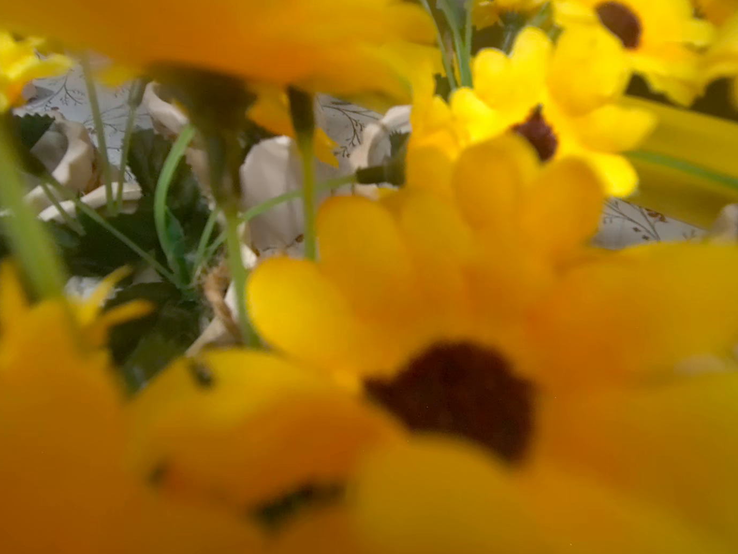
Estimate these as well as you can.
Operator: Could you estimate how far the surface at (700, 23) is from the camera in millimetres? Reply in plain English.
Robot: Looks like 87 mm.
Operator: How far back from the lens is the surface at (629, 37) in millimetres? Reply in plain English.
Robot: Looks like 91 mm.
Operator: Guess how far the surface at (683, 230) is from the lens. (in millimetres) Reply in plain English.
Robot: Around 219 mm.
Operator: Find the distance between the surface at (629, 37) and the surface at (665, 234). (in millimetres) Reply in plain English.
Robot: Just about 173 mm.
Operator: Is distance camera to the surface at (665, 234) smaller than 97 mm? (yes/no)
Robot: No.
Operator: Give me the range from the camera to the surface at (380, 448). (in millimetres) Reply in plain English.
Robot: 56 mm from the camera.
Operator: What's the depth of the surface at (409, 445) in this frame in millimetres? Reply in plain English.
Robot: Looks like 54 mm.
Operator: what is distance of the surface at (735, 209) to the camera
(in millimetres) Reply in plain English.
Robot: I'd estimate 117 mm.
